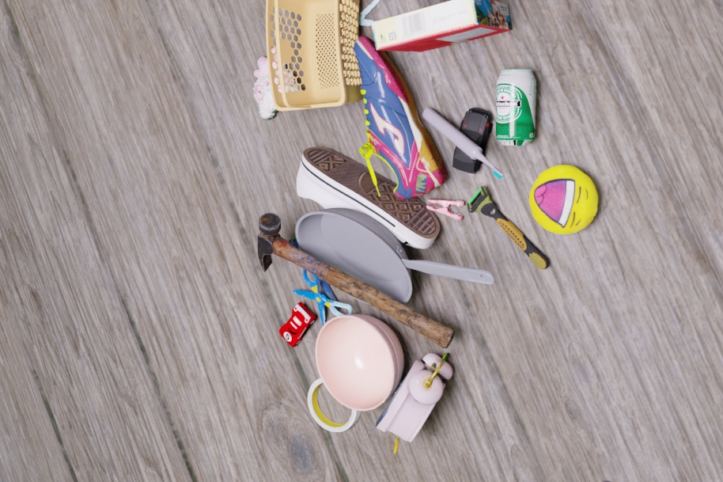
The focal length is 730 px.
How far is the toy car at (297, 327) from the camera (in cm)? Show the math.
Edge pixels: (308, 307), (285, 340)
True span across the line of sight ≈ 6.7 cm
Span in pixels = √((308 - 285)² + (340 - 307)²) = 40 px
Depth = focal length × true span / span in pixels = 730 × 6.7 / 40 = 122.3 cm
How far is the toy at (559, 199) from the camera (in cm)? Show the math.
Edge pixels: (528, 199), (599, 199)
True span across the line of sight ≈ 9.4 cm
Span in pixels = 599 - 528 = 71 px
Depth = focal length × true span / span in pixels = 730 × 9.4 / 71 = 96.6 cm
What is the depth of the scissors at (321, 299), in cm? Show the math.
Edge pixels: (303, 269), (351, 314)
True span across the line of sight ≈ 10.5 cm
Span in pixels = √((351 - 303)² + (314 - 269)²) = 66 px
Depth = focal length × true span / span in pixels = 730 × 10.5 / 66 = 116.1 cm
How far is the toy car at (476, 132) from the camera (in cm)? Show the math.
Edge pixels: (481, 108), (462, 171)
True span across the line of sight ≈ 9.3 cm
Span in pixels = √((481 - 462)² + (171 - 108)²) = 66 px
Depth = focal length × true span / span in pixels = 730 × 9.3 / 66 = 102.9 cm
